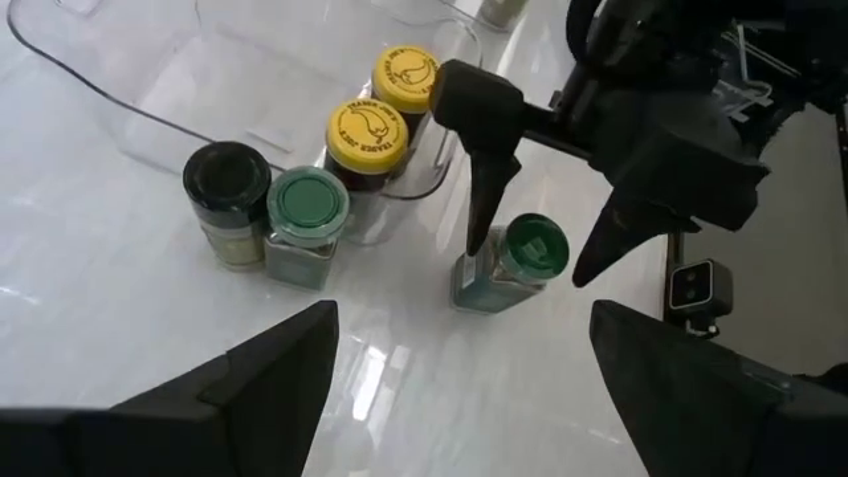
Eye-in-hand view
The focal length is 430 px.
Prompt: Say right or left: which way should the spice jar near (228, 171) move to be centred horizontally in this photo?
Response: Right

Prompt: one word, left or right: which side of the green-lidded jar near (498, 277) is the spice jar near (228, 171) on in the picture?
Response: Left

Prompt: In the frame, which way do you look from the spice jar near (228, 171) to find the green-lidded jar near (498, 277): down or up?
Response: Down

Prompt: Does pushing the gripper 0.079 m ahead make its fingertips overshoot the green-lidded jar near (498, 277)?
Response: No

Prompt: Assess: does a 0.1 m forward motion of the gripper take the fingertips past the spice jar near (228, 171)?
Response: No

